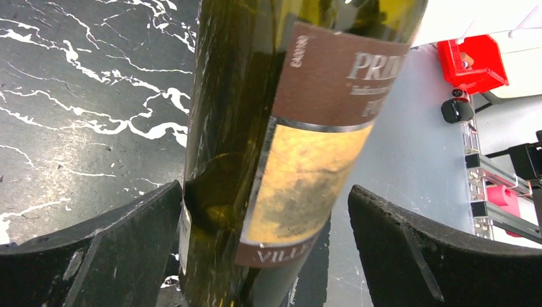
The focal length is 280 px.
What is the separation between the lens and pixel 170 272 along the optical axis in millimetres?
256

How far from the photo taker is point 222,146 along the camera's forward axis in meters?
0.098

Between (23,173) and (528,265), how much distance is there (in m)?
0.296

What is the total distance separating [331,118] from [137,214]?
76 millimetres

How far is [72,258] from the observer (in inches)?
2.68

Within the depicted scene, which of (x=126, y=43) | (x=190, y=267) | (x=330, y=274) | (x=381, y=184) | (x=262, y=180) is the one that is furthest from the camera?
(x=381, y=184)

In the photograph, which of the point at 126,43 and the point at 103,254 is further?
the point at 126,43

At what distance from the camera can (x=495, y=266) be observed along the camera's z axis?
0.172 feet

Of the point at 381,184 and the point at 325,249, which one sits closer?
the point at 325,249

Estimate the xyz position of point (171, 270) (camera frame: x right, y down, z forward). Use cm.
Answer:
(-9.2, 10.9, 25.6)

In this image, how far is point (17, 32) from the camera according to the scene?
0.244 meters

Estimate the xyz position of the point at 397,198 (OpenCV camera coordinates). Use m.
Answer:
(0.206, 0.074, 0.458)

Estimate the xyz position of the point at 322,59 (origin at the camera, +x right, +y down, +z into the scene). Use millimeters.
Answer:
(14, -25, 75)

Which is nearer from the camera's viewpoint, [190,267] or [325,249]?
[190,267]

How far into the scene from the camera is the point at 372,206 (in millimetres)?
116

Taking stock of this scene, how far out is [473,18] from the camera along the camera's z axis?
27.7 centimetres

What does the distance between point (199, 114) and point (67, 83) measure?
8.88 inches

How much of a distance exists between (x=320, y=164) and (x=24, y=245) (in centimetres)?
8.5

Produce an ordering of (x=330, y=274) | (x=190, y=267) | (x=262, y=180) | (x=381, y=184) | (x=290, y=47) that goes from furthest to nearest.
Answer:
1. (x=381, y=184)
2. (x=330, y=274)
3. (x=190, y=267)
4. (x=262, y=180)
5. (x=290, y=47)

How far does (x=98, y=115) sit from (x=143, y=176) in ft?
0.232

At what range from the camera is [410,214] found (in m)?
0.102

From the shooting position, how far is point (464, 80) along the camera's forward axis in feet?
2.091

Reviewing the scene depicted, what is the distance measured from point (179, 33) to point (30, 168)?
206 mm
